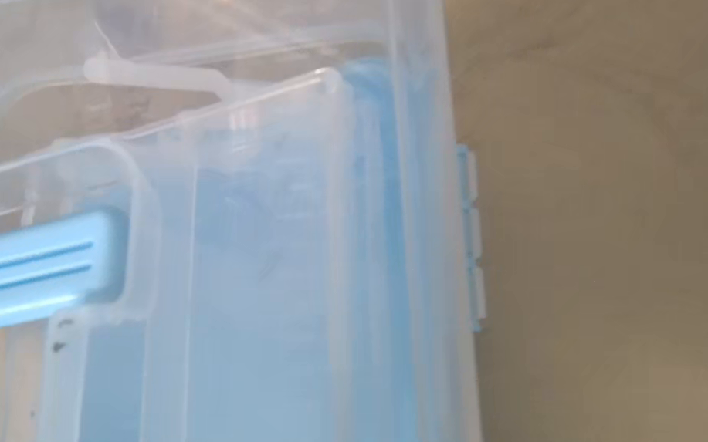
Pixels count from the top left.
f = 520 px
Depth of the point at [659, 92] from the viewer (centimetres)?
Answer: 21.6
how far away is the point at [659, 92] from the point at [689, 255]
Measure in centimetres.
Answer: 5.7
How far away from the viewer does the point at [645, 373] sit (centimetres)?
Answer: 19.1
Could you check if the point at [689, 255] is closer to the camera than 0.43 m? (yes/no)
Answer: Yes
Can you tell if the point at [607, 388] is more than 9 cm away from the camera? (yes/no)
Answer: Yes
